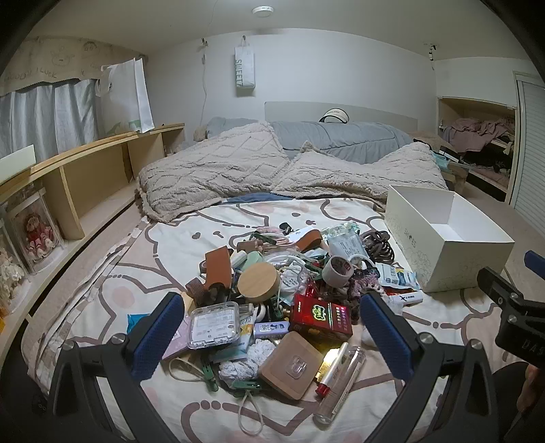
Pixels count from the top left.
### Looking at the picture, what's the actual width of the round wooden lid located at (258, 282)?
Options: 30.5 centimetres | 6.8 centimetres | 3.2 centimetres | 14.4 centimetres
6.8 centimetres

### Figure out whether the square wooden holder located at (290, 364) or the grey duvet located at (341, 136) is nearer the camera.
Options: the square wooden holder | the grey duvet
the square wooden holder

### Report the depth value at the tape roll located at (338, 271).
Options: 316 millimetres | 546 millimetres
316 millimetres

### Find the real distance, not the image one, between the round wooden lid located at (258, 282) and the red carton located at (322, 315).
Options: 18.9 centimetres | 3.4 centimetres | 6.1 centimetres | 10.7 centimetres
10.7 centimetres

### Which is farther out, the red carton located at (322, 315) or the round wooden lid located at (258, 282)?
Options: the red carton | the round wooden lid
the round wooden lid

